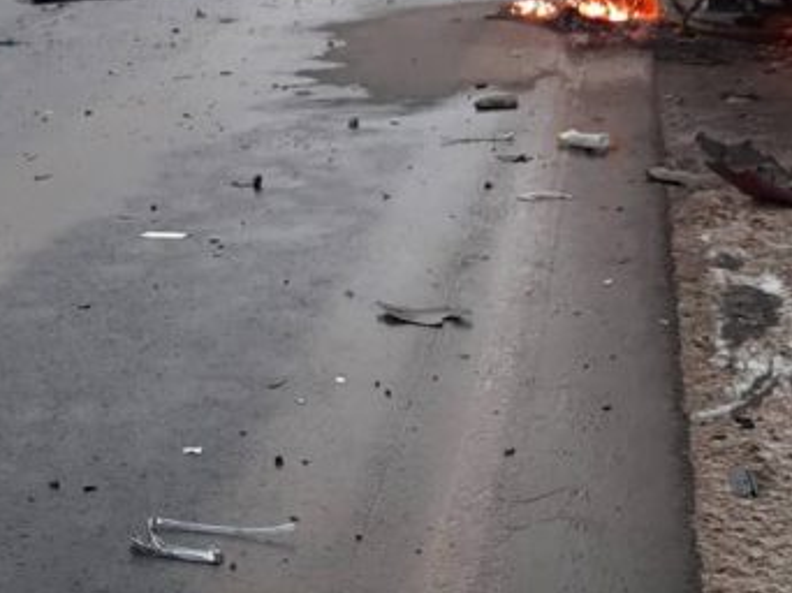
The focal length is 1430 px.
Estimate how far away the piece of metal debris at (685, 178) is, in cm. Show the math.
Opposite edges: (647, 173), (713, 182)
True size ≈ 31.8 cm
Size in the image = √((713 − 647)² + (182 − 173)²) = 67 px
Depth = focal length × true size ÷ size in the image = 1430 × 31.8 ÷ 67 = 678.7 cm
